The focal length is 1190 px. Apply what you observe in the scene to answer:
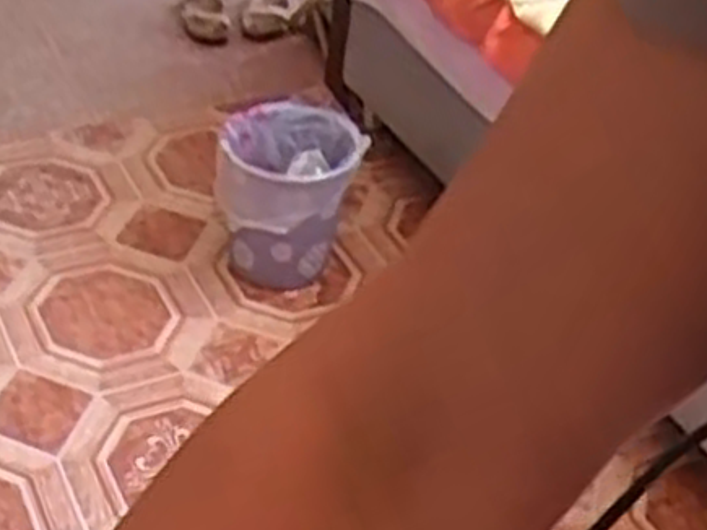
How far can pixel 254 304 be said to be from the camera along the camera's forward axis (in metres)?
1.834

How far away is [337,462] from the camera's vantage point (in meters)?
0.291

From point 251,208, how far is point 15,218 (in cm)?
45.9

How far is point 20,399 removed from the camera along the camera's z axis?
1.641 metres

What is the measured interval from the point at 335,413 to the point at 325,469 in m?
0.014

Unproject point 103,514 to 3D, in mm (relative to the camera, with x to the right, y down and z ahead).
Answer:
(-318, 318, 1476)

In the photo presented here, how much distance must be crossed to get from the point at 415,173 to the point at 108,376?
721 millimetres

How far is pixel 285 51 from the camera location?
2.583 meters

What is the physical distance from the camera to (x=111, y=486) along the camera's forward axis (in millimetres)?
1507

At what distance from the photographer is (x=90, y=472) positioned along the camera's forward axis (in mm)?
1533

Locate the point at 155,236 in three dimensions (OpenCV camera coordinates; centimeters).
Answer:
(-33.5, -4.9, 200.4)

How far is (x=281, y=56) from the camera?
8.456 ft

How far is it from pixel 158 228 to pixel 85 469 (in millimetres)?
580

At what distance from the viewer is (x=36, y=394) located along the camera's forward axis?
165.3 cm

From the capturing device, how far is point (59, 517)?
1476 mm

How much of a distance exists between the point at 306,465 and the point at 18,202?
1.859 metres

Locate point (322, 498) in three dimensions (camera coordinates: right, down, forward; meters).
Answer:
(-0.007, 0.058, 0.292)
